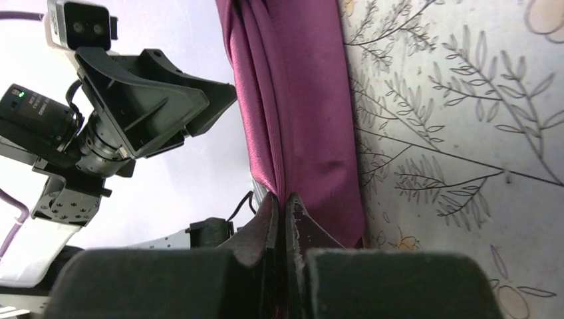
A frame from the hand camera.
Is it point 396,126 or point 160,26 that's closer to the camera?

point 396,126

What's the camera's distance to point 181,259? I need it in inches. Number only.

1.3

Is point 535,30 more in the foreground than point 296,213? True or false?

True

